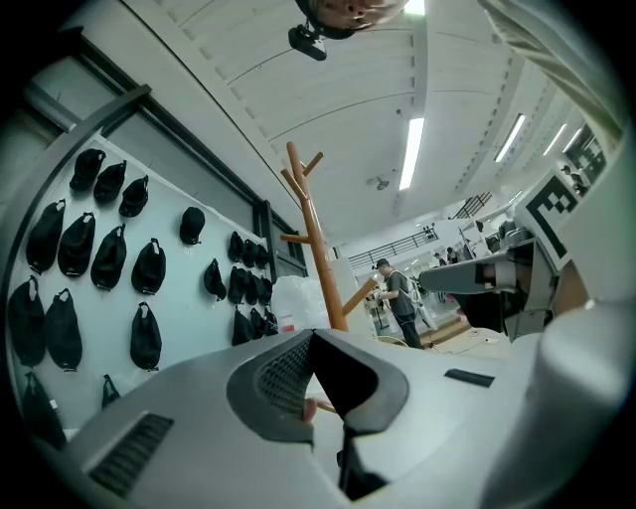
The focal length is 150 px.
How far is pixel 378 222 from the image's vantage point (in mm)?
3719

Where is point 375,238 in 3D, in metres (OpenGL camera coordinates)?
(2.042, 0.582, -5.046)

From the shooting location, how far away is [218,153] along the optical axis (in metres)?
1.020

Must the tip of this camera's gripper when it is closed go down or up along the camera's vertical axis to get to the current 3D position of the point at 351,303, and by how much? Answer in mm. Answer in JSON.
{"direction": "down", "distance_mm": 41}

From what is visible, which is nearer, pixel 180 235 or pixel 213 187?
pixel 180 235

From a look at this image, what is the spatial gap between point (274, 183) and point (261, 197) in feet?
0.832

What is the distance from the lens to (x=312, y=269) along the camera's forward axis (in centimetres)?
233.8

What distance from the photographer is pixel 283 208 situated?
6.682ft

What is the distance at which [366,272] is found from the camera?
480.9 centimetres

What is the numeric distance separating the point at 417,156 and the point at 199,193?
2.793 meters

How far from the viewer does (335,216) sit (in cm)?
295.1

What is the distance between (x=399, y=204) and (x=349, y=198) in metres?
1.346

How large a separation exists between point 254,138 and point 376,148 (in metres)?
1.536

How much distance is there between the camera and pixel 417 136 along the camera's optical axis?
4.809ft

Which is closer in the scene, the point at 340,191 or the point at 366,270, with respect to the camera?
the point at 340,191

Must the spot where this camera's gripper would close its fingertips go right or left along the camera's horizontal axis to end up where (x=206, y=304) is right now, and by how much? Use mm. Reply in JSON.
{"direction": "left", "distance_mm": 651}

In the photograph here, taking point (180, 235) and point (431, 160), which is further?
point (431, 160)

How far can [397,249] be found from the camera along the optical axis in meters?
4.702

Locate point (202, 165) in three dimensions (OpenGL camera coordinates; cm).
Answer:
(-97.8, 76.2, -98.2)

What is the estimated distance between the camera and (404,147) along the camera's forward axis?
5.701ft

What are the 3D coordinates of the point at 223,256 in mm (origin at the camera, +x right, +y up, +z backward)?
(-692, -17, -1002)

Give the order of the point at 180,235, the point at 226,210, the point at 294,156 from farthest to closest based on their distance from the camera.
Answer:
the point at 226,210, the point at 180,235, the point at 294,156

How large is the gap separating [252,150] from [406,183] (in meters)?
2.526

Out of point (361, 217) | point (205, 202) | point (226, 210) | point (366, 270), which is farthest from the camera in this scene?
point (366, 270)

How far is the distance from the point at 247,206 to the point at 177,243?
97.1 centimetres

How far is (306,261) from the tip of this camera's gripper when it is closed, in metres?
2.329

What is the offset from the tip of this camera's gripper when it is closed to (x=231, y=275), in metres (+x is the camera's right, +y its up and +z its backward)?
(-0.630, -0.101, -0.886)
